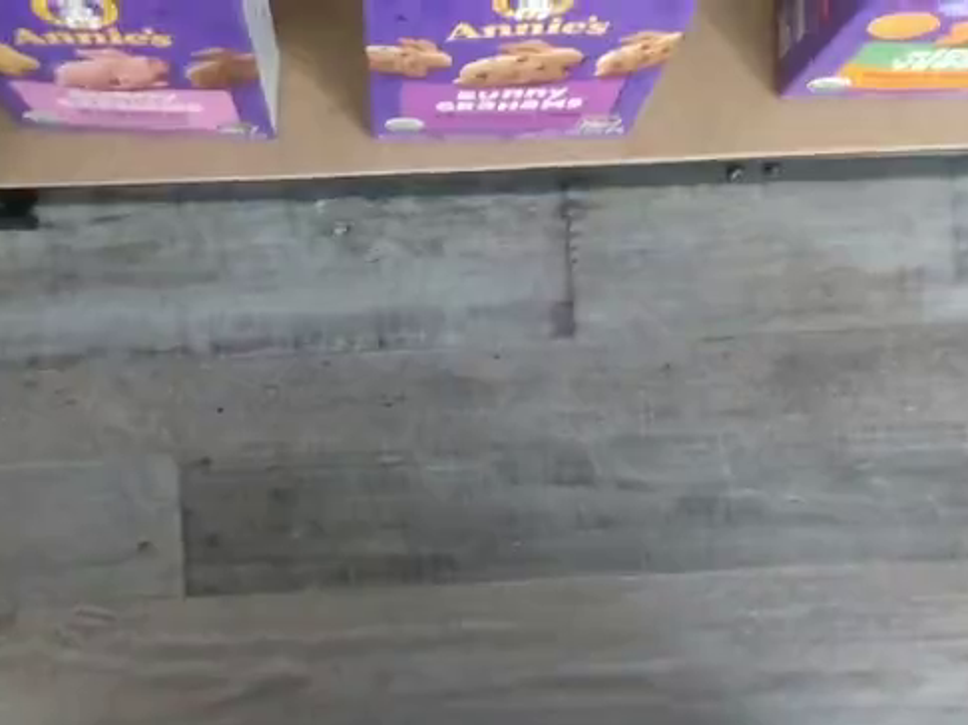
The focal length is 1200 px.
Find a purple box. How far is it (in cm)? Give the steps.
Pixel: (461, 68)
Edge pixels: (371, 69), (660, 69)
Apparent size = 660 - 371 = 289 px
True size: about 13.3 cm
Distance from the camera = focal length * true size / apparent size = 1200 * 13.3 / 289 = 55.2 cm
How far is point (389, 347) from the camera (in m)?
0.720
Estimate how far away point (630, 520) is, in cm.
70.8
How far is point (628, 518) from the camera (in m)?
0.708
